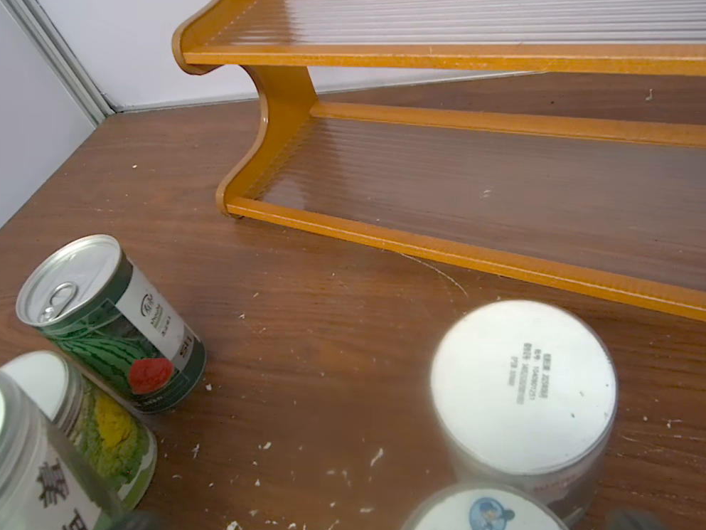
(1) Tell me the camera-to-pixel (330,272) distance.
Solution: 446 mm
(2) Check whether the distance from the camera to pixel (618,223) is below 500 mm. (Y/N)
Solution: Y
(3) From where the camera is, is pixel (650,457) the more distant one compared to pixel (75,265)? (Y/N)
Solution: N
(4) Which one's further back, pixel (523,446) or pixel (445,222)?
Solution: Pixel (445,222)
